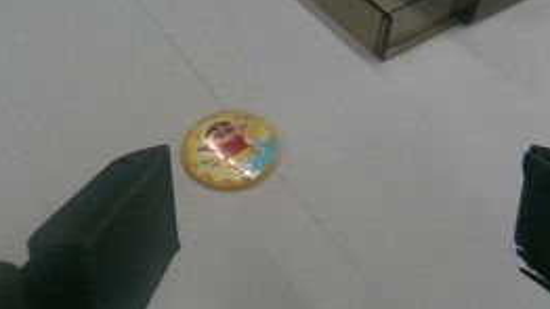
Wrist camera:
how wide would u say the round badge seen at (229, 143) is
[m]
0.042 m
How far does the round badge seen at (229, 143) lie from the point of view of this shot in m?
0.213 m
